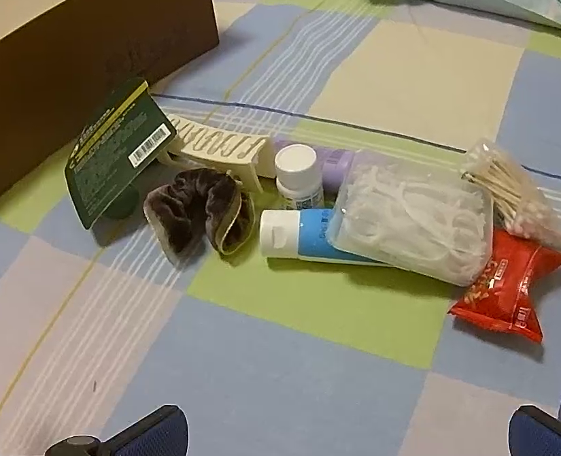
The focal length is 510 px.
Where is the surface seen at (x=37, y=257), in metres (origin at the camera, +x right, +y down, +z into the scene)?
(-0.178, 0.017, 0.339)

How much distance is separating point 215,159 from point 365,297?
0.124 metres

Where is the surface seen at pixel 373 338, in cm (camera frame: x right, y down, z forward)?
(5.0, 5.9, 26.5)

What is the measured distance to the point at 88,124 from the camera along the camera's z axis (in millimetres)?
384

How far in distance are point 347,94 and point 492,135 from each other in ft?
0.400

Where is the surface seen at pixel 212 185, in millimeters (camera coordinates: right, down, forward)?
(-41, -26, 305)

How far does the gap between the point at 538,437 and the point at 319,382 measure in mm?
160

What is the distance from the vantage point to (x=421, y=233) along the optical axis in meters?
0.258

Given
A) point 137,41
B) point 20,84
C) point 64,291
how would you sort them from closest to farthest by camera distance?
point 64,291 → point 20,84 → point 137,41

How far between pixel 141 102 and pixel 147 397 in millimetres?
205

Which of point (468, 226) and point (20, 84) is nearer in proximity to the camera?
point (468, 226)

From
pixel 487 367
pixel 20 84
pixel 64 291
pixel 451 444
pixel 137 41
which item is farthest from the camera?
pixel 137 41

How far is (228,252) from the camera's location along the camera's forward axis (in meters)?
0.313

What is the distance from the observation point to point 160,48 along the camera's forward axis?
44.1 cm

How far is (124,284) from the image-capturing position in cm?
31.3

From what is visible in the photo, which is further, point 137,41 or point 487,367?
point 137,41

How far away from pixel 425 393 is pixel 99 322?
0.196m

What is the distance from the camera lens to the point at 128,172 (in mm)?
323

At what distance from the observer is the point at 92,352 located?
283 mm

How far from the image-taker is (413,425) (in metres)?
0.231

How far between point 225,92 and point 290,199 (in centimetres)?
17.0

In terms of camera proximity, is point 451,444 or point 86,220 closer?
point 451,444

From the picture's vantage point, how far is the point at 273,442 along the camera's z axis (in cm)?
23.6
